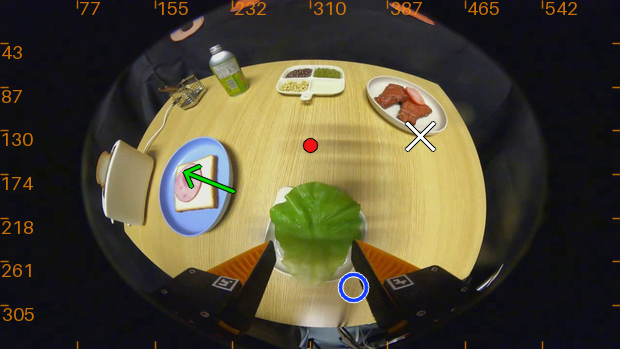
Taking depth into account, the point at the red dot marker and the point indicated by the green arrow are 24.2 cm apart.
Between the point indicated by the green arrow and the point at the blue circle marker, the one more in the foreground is the point at the blue circle marker.
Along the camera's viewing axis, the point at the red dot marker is 26.1 cm out.
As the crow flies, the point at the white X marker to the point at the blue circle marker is 34.2 cm.
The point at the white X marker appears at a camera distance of 26.3 cm.
